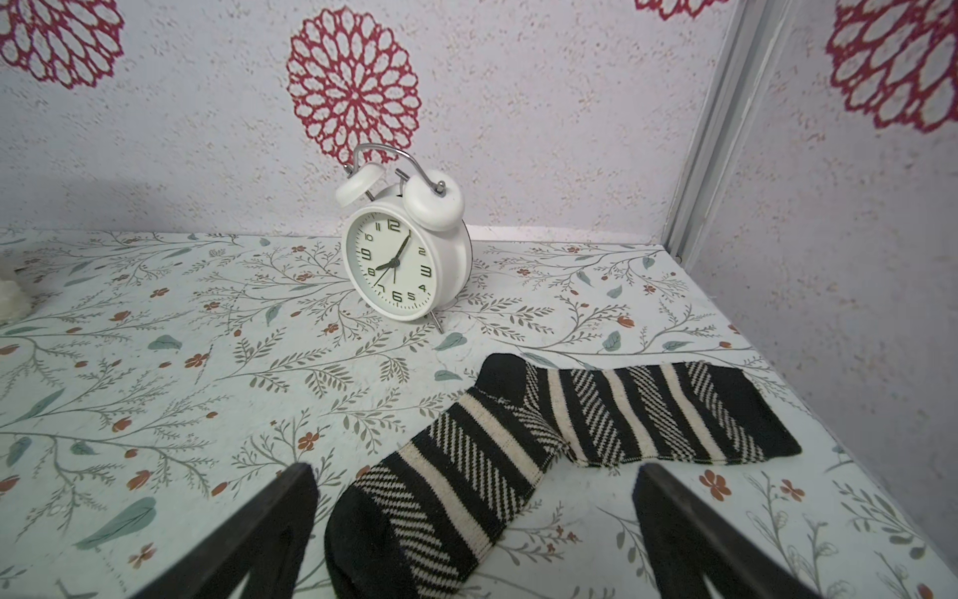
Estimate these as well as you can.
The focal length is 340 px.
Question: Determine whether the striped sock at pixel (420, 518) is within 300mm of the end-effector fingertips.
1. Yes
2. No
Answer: 1

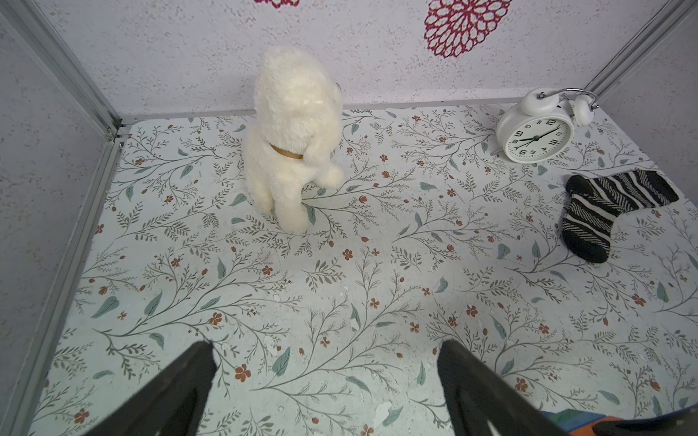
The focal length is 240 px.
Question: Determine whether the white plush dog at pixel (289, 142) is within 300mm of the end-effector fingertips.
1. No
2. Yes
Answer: 2

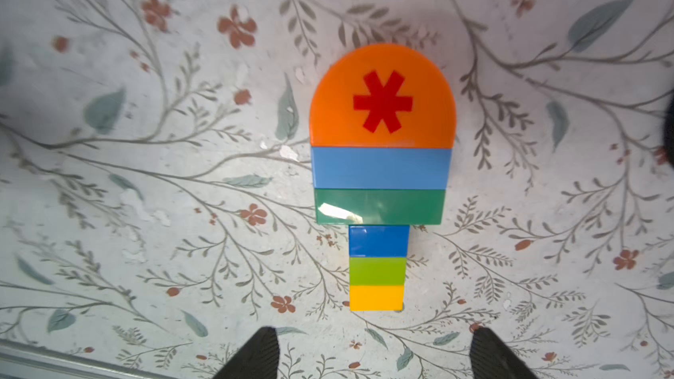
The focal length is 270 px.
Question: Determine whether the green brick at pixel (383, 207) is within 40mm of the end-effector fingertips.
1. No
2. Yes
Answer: 1

